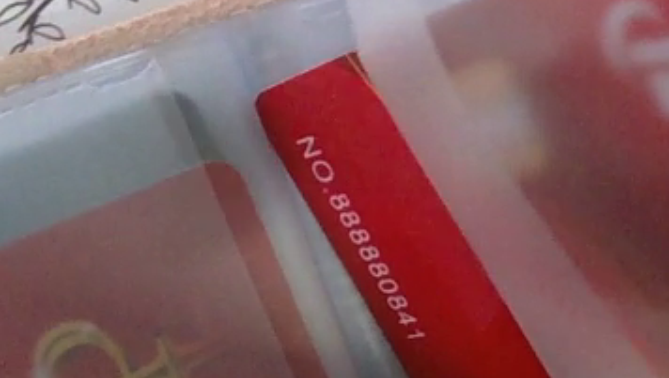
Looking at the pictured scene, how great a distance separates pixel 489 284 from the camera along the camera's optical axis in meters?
0.093

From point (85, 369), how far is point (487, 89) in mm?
51

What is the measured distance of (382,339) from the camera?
0.098 m

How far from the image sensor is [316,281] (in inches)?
3.76

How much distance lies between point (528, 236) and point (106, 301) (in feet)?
0.150

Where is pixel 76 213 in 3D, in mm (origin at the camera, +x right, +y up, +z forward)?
(-25, -2, 86)

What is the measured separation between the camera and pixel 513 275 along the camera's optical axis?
93mm

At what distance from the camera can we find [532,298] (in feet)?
0.304

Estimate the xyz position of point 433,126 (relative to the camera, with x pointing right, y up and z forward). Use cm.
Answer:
(1.1, 0.7, 9.2)

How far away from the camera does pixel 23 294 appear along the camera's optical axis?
0.278ft

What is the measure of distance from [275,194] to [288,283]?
1.0cm

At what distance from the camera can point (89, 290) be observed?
3.40 inches

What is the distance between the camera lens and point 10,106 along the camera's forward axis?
86mm

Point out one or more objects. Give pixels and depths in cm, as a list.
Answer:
- red card (406,269): 9.4 cm
- tan card holder (218,6): 9.4 cm

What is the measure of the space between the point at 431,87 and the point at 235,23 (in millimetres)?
23
